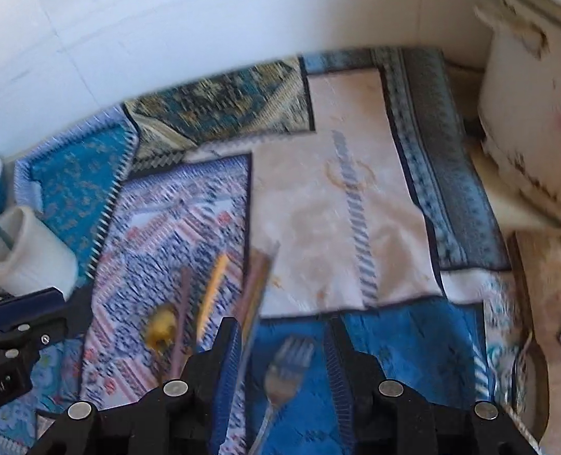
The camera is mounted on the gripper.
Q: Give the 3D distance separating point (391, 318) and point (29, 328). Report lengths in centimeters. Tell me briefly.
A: My estimate is 24.7 centimeters.
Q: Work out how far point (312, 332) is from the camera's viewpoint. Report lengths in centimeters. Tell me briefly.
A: About 24.1 centimeters from the camera.
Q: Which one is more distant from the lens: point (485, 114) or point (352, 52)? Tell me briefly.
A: Point (352, 52) is the more distant one.
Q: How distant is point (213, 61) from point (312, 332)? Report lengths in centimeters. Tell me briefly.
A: They're about 33.2 centimeters apart.
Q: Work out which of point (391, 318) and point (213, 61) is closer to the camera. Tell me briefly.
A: Closer: point (391, 318)
